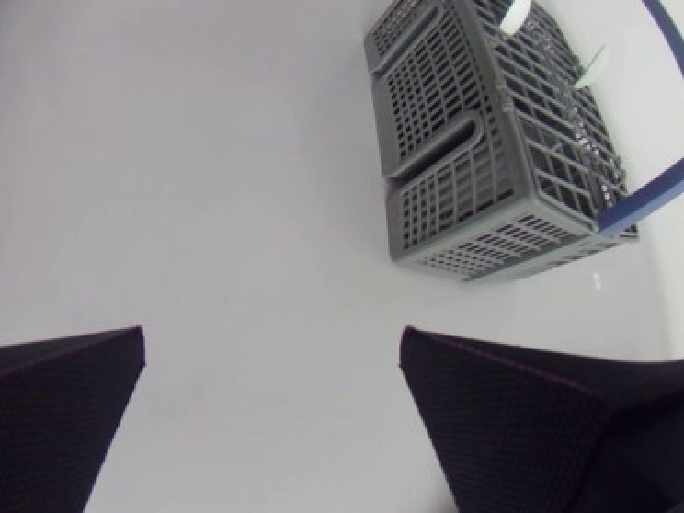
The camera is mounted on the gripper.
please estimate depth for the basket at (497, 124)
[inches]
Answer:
7.8 inches
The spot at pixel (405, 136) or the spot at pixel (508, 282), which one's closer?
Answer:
the spot at pixel (405, 136)
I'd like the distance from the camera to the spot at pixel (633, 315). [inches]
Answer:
18.6 inches
